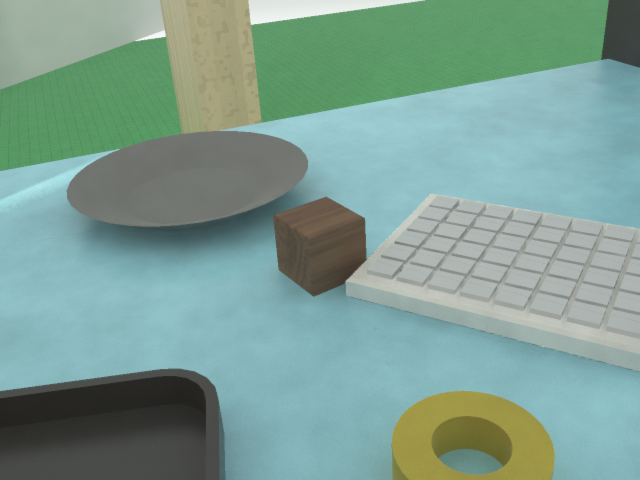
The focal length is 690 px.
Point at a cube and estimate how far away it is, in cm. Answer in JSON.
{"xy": [319, 244], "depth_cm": 40.1}
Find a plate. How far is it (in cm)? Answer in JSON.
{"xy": [187, 180], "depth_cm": 57.5}
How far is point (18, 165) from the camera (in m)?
2.634
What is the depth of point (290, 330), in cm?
38.6
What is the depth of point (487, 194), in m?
0.524
